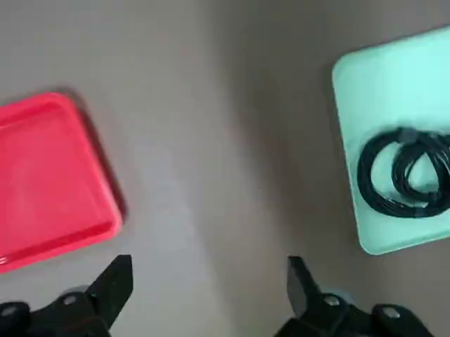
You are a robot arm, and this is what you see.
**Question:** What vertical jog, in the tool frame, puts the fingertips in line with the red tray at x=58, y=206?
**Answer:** It's 53 millimeters down.

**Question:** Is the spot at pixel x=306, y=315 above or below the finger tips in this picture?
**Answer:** The spot at pixel x=306, y=315 appears below the finger tips in the picture.

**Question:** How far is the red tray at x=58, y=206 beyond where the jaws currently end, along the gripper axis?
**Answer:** Something like 323 millimeters.

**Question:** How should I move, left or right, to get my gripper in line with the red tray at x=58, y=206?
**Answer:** Should be left.

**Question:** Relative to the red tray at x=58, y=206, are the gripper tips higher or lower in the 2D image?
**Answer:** In the 2D image, the gripper tips appear lower than the red tray at x=58, y=206.

